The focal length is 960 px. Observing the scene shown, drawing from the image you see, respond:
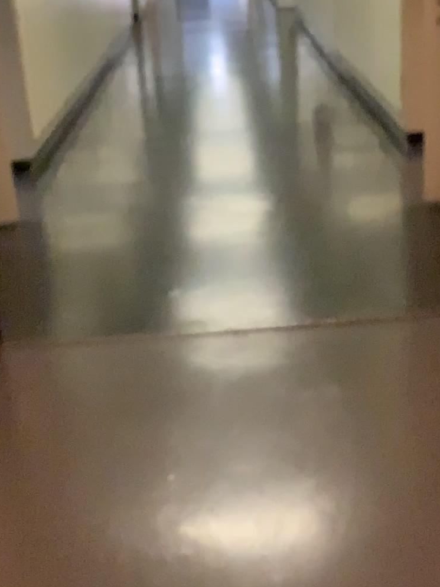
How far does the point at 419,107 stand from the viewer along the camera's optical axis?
4.60m

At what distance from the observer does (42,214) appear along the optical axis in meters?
4.98

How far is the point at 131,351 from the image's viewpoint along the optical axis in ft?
11.4

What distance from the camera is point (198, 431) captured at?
2918 millimetres

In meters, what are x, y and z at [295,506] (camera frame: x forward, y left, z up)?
(2.52, -0.19, -0.55)

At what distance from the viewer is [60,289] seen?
4039 millimetres

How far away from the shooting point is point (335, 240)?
4350mm

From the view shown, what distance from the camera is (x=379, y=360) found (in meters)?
3.27

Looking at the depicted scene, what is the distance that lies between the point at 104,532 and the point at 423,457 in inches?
35.2

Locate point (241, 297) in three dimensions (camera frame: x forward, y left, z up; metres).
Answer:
(3.84, -0.09, -0.02)

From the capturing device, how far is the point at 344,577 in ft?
7.38

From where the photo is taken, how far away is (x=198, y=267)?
4.16 metres

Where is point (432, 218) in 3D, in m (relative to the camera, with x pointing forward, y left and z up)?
(4.52, -1.01, 0.36)
